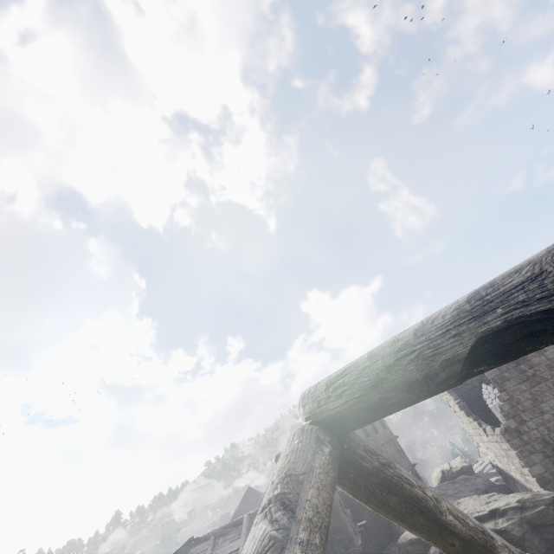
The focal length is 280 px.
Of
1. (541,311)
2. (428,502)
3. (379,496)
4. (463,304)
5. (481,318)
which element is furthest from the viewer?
(428,502)

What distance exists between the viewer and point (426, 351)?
1717 millimetres

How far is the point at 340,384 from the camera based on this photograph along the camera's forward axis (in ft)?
6.87

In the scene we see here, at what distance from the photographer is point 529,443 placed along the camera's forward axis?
14914 mm

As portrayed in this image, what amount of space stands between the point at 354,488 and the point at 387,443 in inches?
1261

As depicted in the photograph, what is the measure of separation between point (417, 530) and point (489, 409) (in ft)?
79.3

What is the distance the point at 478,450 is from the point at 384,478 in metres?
49.7

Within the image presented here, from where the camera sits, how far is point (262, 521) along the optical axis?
1533 millimetres

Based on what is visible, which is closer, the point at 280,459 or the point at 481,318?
the point at 481,318

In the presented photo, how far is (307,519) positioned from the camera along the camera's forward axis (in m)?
1.51

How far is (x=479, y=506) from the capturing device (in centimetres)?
1425

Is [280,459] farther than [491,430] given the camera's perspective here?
No

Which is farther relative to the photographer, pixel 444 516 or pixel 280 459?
pixel 444 516

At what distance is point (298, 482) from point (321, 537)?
0.28 metres

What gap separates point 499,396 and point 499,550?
57.6 ft

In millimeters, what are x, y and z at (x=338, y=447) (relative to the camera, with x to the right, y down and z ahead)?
(450, 1261, 2043)

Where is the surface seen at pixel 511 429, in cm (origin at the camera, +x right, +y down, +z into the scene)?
(1300, 848, 1538)

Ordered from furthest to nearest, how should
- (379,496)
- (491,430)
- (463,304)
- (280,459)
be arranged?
(491,430), (379,496), (280,459), (463,304)

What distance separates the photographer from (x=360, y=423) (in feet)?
6.59

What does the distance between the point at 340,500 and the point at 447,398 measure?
36.2 ft

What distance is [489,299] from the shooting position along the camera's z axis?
5.13 feet

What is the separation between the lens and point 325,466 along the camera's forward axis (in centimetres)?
184

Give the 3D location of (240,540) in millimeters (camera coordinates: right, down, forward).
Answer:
(-1847, 13233, 13906)
